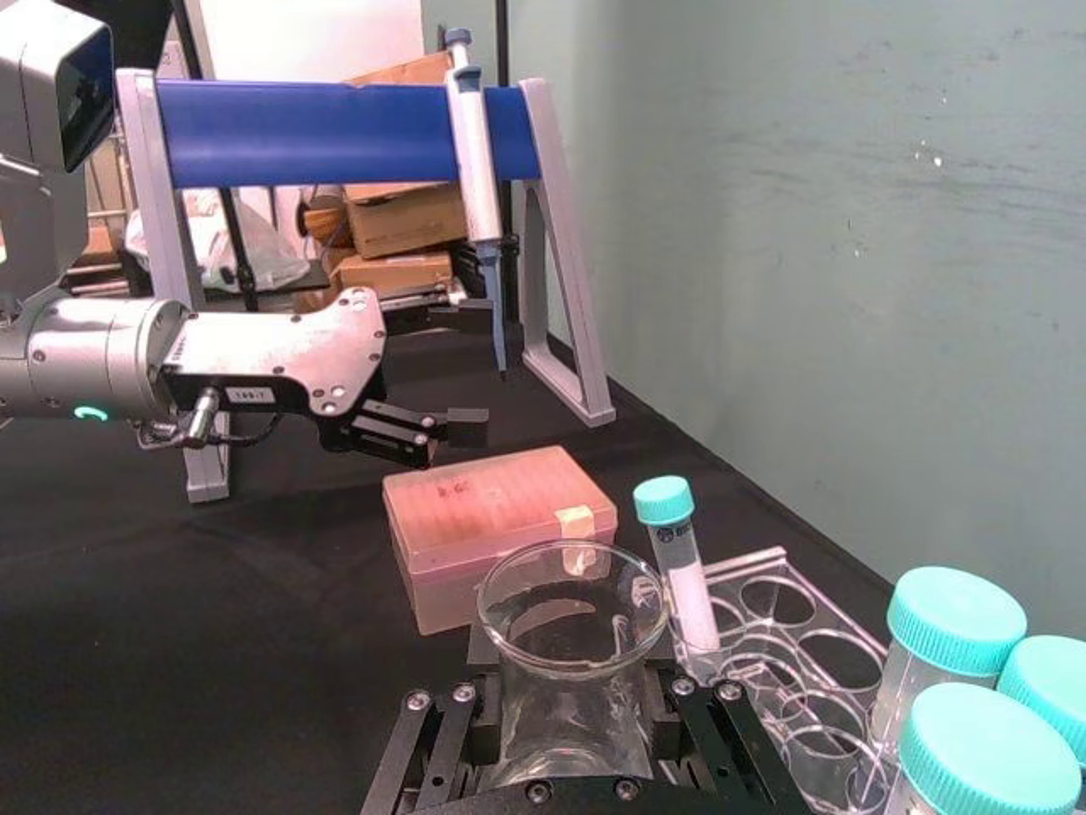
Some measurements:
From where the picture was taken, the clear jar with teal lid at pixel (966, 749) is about fifteen centimetres away.
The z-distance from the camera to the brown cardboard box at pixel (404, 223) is one hundred seventy-seven centimetres.
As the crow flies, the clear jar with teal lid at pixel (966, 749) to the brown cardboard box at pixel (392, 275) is one hundred seventy-two centimetres.
